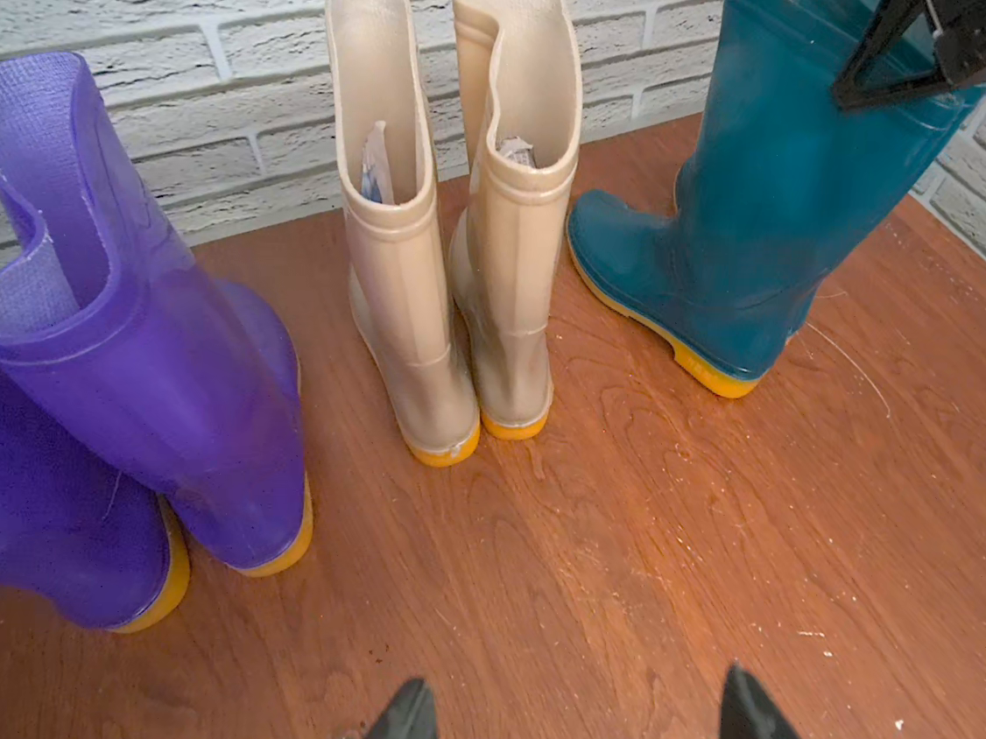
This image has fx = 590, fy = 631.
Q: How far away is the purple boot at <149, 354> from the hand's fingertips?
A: 20.0cm away.
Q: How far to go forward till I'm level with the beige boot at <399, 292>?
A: That'd be 19.7cm.
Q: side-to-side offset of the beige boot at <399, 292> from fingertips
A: Something like 8.5cm to the left.
